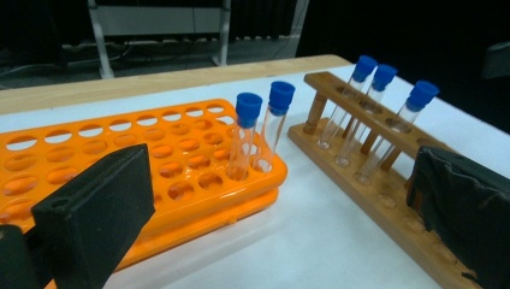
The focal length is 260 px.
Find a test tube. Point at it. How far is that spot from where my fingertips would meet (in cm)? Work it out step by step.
Where the fingertips would meet: at (277, 162), depth ≈ 11.4 cm
Test tube: at (248, 104), depth ≈ 16.0 cm
Forward = object depth - fingertip depth = 16.0 - 11.4 = 4.6 cm
Right of the fingertips ≈ -1.4 cm
Down from the fingertips ≈ -3.2 cm
Total distance = √(forward² + right² + down²) = √(4.6² + (-1.4)² + (-3.2)²) = 5.8 cm
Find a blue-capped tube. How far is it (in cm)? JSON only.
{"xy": [367, 63], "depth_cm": 23.0}
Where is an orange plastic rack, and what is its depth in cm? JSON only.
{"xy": [202, 201], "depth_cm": 17.9}
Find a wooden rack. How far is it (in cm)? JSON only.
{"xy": [379, 198], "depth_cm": 25.4}
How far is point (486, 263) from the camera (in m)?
0.06
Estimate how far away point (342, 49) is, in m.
1.33
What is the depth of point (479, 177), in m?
0.06
